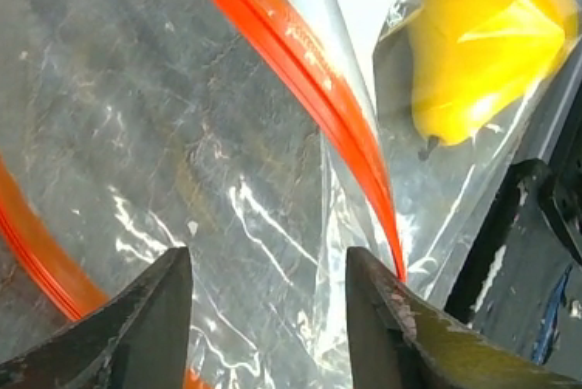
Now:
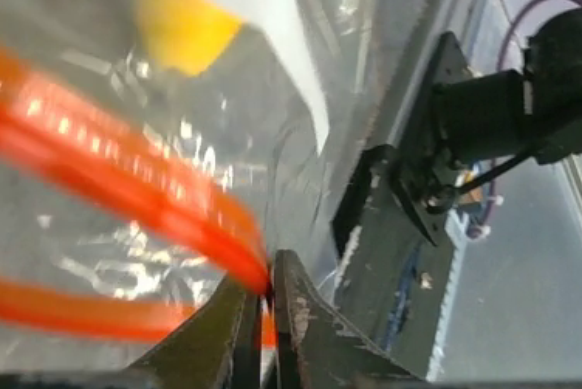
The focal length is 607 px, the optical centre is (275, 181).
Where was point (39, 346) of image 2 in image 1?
hidden
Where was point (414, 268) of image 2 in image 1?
[563, 295]
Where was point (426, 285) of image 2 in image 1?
[576, 315]
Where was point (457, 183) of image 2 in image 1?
out of view
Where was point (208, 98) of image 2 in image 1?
hidden
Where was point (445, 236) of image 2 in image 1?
out of view
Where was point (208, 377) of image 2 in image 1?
on the gripper
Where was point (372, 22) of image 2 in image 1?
hidden
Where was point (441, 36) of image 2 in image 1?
out of view
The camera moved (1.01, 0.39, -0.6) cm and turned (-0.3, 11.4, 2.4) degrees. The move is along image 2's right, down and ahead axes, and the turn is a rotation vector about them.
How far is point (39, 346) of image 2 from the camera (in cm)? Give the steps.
Same point in image 1: hidden, so can't triangulate
Depth by eye ≈ 18.9 cm
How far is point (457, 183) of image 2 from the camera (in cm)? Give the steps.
Same point in image 1: out of view, so can't triangulate
Depth by eye ≈ 46.7 cm
